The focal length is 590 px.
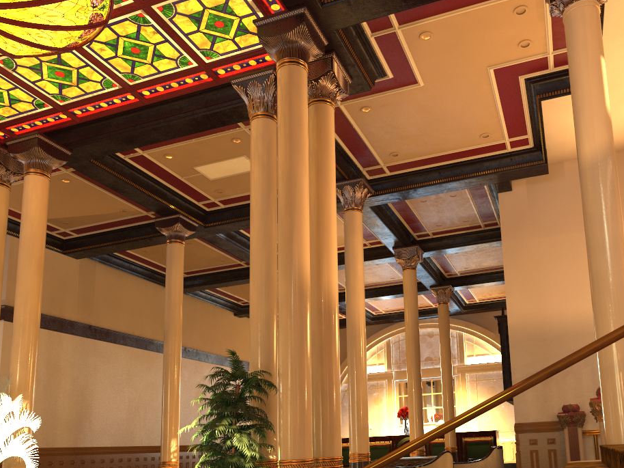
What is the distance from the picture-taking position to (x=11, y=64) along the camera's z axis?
28.7ft

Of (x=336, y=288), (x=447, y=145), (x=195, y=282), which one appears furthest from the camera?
(x=195, y=282)

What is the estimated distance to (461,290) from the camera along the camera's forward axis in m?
20.1

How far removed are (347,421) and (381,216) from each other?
41.2 feet

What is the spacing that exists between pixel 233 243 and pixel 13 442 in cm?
726

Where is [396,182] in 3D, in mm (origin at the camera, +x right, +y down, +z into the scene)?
(1651, -995, 11844)

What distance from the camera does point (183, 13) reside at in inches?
308

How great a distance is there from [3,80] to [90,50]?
61.0 inches

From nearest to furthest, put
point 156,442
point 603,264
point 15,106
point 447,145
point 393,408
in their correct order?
point 603,264 < point 15,106 < point 447,145 < point 156,442 < point 393,408

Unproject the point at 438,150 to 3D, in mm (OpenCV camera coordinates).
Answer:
(2262, -1477, 10944)

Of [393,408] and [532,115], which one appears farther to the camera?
[393,408]

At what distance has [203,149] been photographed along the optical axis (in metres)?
10.9

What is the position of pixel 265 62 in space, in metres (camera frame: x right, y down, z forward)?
(-0.64, -2.26, 8.66)

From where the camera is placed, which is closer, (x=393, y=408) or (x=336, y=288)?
(x=336, y=288)

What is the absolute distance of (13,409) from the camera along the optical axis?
804 centimetres

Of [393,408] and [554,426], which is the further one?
[393,408]

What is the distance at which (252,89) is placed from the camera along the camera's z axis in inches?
330

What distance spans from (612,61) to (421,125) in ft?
9.67

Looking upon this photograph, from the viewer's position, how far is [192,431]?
1806 cm

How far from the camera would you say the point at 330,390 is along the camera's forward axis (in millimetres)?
6683

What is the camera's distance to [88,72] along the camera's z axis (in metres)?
8.90

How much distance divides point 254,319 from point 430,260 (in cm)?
1023

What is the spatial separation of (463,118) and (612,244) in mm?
4949
